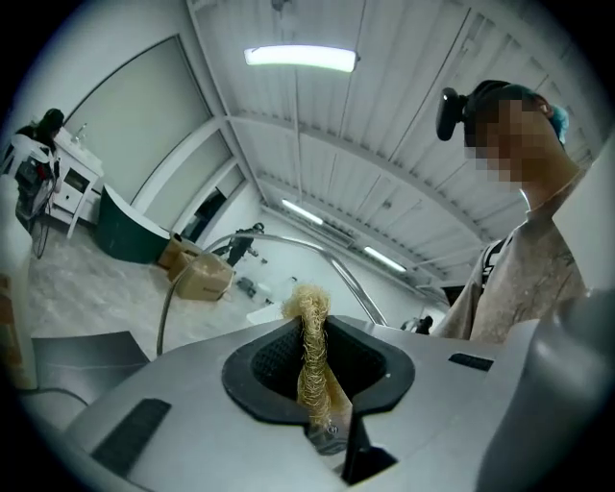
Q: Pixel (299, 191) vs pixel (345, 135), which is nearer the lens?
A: pixel (345, 135)
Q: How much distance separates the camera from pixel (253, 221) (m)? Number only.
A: 4.72
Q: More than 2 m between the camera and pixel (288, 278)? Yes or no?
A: yes
